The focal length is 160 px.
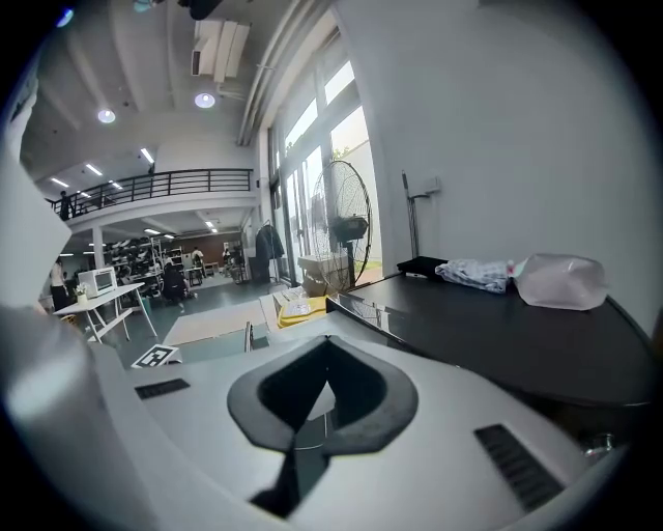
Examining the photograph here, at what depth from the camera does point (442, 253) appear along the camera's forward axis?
2.446ft

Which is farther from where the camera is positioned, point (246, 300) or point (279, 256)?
point (279, 256)

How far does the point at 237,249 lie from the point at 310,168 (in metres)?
4.81

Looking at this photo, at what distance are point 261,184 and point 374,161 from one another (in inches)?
168.19

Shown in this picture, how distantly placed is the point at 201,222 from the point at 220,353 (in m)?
6.28

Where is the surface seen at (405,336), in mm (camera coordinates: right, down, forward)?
(105, 103, 186)

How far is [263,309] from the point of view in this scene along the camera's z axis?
2433 mm

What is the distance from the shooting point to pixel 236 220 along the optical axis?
579.9 centimetres

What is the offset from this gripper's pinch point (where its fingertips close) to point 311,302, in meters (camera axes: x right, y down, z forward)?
(-0.114, 0.257, 1.009)

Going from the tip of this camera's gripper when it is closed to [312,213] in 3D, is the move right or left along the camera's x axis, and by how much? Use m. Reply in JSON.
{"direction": "left", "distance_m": 0.248}

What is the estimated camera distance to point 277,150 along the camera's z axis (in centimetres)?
365.6

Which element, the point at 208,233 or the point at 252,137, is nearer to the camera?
the point at 252,137

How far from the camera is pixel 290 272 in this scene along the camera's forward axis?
3.68 metres

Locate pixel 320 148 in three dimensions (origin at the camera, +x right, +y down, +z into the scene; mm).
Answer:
(-108, -1661, 2051)

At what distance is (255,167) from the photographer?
15.475ft

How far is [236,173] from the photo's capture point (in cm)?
488.3

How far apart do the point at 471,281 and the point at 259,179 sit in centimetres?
524.1

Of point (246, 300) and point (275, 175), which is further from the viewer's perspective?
point (275, 175)

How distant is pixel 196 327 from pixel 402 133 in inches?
129.77

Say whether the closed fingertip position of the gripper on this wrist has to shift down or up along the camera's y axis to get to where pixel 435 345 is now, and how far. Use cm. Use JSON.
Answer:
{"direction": "down", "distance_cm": 5.1}

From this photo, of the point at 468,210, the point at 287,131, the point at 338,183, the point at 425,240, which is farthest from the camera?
the point at 287,131

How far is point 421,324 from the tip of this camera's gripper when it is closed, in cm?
18.6

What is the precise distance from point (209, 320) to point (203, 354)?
3.214ft

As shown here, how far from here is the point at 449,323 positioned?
0.19 meters

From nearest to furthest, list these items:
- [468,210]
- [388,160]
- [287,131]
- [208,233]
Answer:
1. [468,210]
2. [388,160]
3. [287,131]
4. [208,233]

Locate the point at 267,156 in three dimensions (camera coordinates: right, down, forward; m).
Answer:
(-1.887, -3.266, 4.217)

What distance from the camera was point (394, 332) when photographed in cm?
20.2
